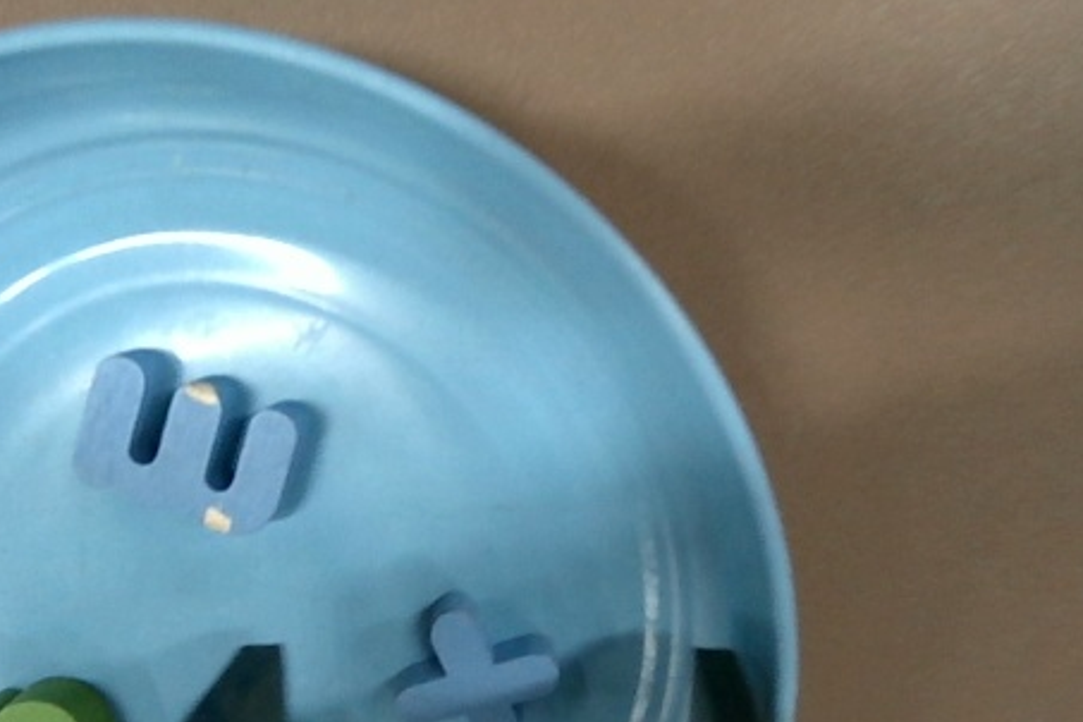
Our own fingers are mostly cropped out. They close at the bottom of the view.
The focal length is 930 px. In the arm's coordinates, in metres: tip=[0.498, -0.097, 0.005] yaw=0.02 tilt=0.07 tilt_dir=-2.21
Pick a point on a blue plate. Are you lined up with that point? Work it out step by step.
Blue plate: at (27, 204)
Spot straight below the gripper: (485, 719)
Offset right in the image ≈ -0.075 m
Offset up in the image ≈ 0.093 m
Image right, in the arm's axes = (cos(yaw), sin(yaw)) = (cos(0.02), sin(0.02)) = (1.000, 0.020)
Image up, in the arm's axes = (-sin(yaw), cos(yaw)) = (-0.020, 1.000)
Move = offset right · image right + offset up · image up = -0.075 · (1.000, 0.020) + 0.093 · (-0.020, 1.000) = (-0.077, 0.091) m
New position = tip + move = (0.498, -0.097) + (-0.077, 0.091) = (0.421, -0.006) m
Distance to move = √((-0.077)² + 0.091²) = 0.119 m
Lined up (within 0.02 m)? 0.119 ≥ 0.02, so no
